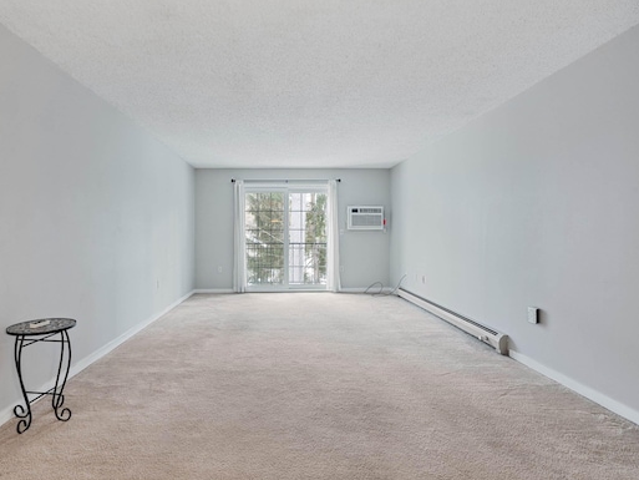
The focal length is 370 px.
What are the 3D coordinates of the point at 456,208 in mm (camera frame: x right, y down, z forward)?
(1725, -395, 4905)

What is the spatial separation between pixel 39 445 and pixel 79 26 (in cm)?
248

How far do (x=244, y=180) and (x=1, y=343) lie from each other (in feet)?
17.8

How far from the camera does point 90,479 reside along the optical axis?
1.67 m

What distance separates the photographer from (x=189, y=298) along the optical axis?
6.52 metres

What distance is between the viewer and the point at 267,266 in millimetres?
7449

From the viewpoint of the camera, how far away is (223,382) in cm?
287

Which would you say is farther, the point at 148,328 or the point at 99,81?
the point at 148,328

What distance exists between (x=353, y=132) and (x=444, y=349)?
2777mm

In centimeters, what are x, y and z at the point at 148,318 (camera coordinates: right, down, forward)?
(-220, 101, 459)

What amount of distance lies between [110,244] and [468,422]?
338 centimetres

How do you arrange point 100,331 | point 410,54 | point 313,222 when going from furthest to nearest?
1. point 313,222
2. point 100,331
3. point 410,54

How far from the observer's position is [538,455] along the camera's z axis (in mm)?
2052

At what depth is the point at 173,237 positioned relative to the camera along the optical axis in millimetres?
5740

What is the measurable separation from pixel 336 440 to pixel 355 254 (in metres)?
5.58

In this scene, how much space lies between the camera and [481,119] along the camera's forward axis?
4.26 m

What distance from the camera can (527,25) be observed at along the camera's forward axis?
2.43m

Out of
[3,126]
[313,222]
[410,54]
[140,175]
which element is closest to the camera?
[3,126]

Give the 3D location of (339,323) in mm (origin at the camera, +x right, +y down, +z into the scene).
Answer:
(243, 1094, 4894)

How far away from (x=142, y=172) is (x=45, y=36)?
85.8 inches

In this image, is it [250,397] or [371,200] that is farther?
[371,200]

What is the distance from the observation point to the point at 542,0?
2.17 meters

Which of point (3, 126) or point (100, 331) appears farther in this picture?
point (100, 331)
